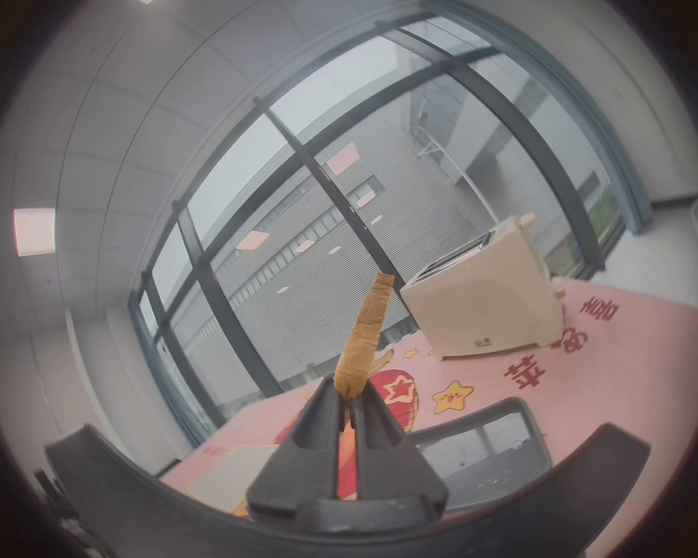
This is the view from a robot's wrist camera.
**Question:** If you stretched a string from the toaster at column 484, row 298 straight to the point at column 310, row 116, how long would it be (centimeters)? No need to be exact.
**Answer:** 172

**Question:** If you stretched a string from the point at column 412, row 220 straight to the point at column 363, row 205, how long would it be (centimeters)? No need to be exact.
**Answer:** 34

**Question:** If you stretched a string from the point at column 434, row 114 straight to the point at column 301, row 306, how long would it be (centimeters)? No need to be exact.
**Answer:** 175

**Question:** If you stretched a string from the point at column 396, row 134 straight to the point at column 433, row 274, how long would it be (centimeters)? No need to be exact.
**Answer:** 132

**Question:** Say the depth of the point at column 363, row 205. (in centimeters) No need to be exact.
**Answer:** 122

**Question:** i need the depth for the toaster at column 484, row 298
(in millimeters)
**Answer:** 219

